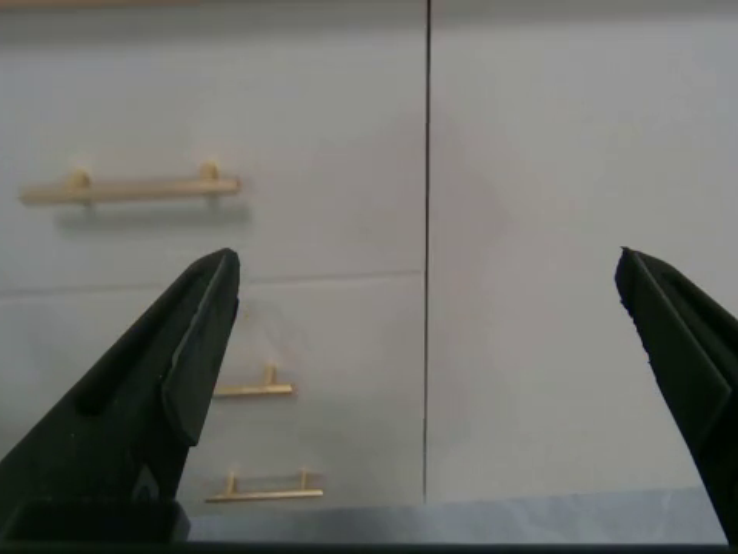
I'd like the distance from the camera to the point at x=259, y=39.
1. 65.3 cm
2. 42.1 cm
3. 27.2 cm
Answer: 3.
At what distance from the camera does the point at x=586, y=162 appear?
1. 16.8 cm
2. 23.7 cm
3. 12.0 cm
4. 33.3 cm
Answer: 4.
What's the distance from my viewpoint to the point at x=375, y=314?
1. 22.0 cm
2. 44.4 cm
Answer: 2.
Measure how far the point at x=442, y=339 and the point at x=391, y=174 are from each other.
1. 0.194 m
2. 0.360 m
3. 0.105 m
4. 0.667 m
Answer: 1.
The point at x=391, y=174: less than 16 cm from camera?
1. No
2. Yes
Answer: 1.
